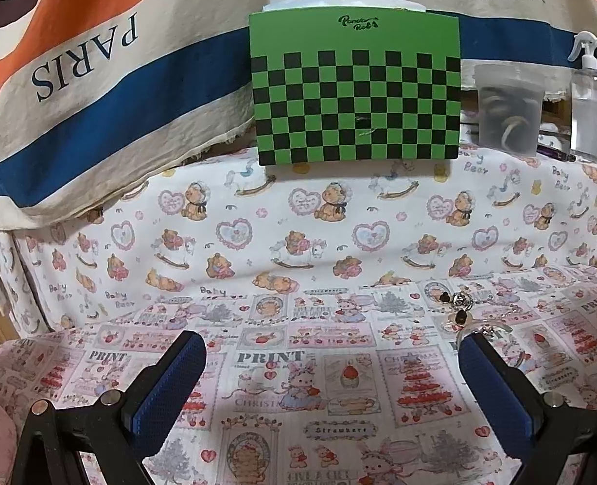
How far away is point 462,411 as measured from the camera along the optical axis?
15.4 cm

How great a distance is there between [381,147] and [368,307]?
0.148 m

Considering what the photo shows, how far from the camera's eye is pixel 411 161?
253mm

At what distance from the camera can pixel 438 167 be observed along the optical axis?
25.3cm

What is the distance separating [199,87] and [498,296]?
368 mm

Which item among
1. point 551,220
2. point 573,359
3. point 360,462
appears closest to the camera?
point 360,462

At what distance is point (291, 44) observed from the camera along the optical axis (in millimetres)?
193

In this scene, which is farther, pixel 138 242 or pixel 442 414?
pixel 138 242

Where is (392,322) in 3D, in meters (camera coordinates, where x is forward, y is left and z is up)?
(0.253, -0.084, -0.073)

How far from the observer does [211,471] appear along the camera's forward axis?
135mm

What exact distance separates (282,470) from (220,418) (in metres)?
0.058

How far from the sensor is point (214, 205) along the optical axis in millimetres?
274

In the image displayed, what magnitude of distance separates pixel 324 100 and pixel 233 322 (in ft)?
0.696

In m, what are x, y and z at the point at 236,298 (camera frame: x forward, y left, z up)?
(0.315, 0.068, -0.060)

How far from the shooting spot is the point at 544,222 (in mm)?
271

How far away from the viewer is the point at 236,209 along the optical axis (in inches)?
10.81

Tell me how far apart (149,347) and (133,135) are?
7.83 inches

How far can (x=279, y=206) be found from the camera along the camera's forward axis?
0.272m

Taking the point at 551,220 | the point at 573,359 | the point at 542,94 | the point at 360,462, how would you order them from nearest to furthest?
the point at 360,462, the point at 573,359, the point at 542,94, the point at 551,220

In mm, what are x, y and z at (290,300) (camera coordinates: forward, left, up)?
(299, 9, -59)

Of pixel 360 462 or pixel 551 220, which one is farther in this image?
pixel 551 220

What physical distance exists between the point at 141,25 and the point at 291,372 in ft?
1.073
